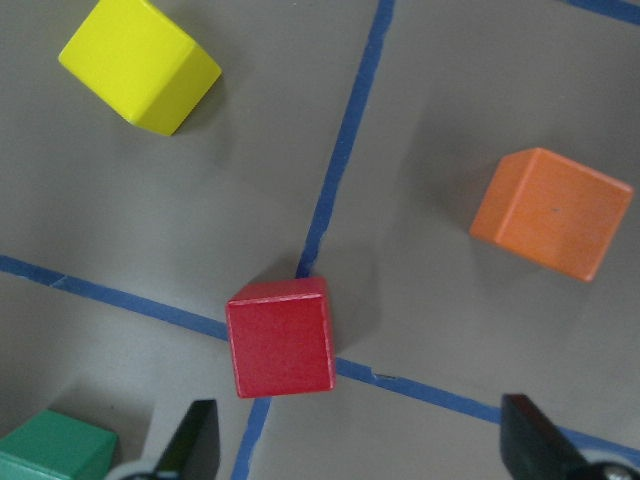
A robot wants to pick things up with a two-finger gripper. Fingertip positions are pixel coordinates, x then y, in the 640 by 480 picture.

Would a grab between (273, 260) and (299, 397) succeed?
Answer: Yes

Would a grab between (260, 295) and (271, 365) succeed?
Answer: No

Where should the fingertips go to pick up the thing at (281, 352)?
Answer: [[222, 336], [353, 322]]

